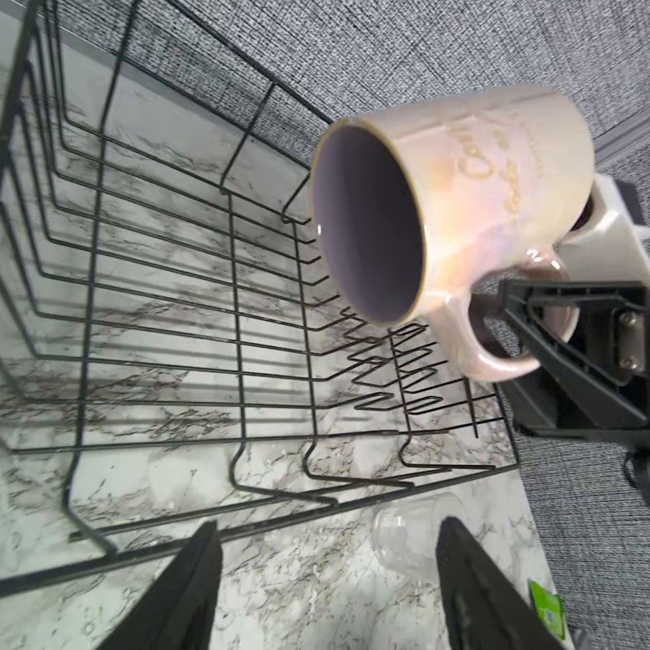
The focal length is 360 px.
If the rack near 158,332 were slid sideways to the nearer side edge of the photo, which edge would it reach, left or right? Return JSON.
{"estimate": "left"}

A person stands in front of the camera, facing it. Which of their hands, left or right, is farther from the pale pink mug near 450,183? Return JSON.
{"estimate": "right"}

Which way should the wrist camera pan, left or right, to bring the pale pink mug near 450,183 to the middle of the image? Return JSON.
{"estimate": "right"}

